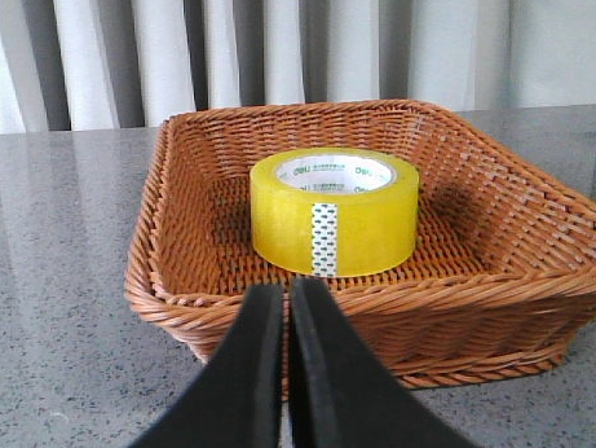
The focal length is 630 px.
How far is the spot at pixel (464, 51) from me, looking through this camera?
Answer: 0.750 m
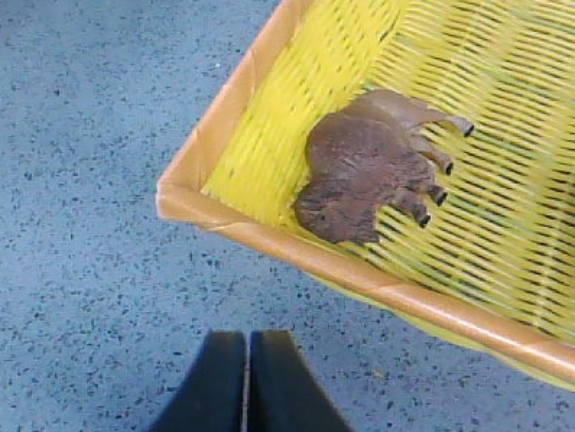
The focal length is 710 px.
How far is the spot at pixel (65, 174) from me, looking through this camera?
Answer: 0.331 m
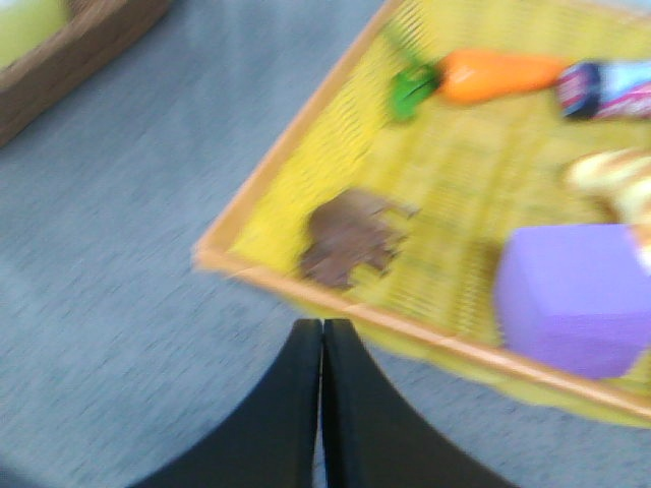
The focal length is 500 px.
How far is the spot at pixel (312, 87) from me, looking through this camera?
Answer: 0.470 m
